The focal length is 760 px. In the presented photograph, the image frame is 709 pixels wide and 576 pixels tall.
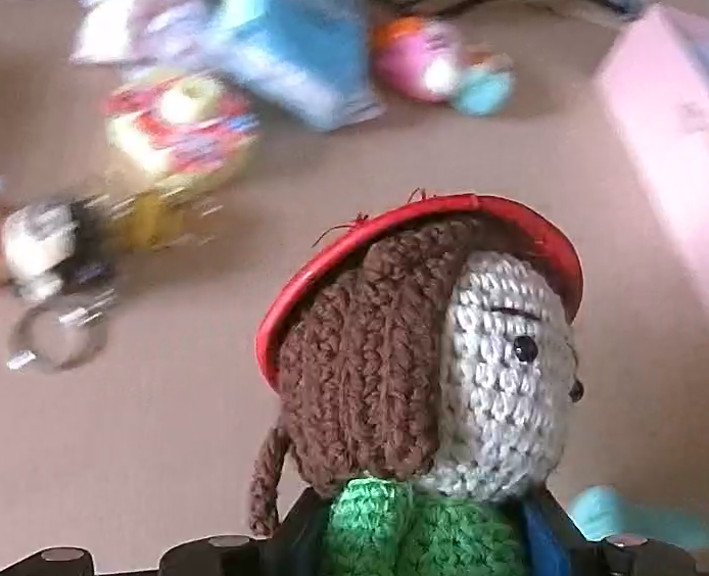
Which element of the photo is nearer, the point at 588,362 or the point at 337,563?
the point at 337,563

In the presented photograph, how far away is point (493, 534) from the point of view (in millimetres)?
118

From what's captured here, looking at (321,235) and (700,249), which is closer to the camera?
(321,235)

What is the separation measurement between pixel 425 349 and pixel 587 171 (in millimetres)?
286

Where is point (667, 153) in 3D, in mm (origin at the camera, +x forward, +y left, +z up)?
(374, -163, 72)

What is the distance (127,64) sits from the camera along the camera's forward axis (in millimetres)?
314

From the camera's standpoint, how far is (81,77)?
30.3 cm

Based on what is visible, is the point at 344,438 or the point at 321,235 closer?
the point at 344,438

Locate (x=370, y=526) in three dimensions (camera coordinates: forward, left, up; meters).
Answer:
(0.116, -0.002, -0.037)

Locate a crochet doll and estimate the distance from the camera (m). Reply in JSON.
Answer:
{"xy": [422, 404], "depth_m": 0.119}

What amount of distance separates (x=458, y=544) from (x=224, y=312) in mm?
155

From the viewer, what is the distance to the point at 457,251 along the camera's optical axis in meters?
0.128

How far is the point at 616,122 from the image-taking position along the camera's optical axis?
0.414 m

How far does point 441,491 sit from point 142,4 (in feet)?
0.773

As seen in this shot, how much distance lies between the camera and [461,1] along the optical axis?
1.448ft

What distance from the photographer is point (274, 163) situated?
1.005 feet

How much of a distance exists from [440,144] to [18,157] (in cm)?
18.6

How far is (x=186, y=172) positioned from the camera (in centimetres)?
26.8
